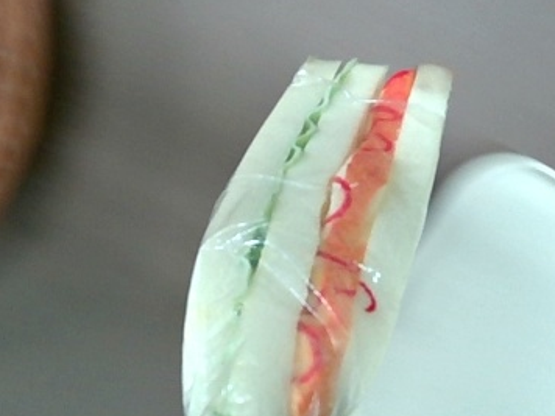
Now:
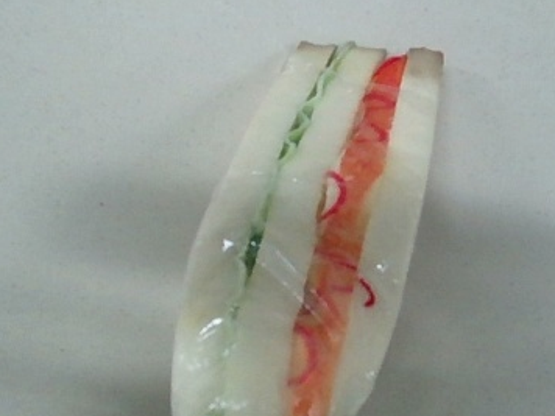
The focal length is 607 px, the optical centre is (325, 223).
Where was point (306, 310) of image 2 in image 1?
moved
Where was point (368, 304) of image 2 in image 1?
moved
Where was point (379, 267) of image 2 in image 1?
moved
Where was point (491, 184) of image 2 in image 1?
out of view
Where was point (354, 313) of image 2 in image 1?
moved
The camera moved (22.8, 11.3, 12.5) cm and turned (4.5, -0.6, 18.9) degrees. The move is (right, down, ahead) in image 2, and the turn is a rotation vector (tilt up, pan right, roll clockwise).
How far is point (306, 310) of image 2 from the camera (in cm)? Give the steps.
Match in image 1: it moved, so can't triangulate
Depth by eye ≈ 11.9 cm
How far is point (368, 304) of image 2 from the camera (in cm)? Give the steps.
Match in image 1: it moved, so can't triangulate
Depth by eye ≈ 12.6 cm
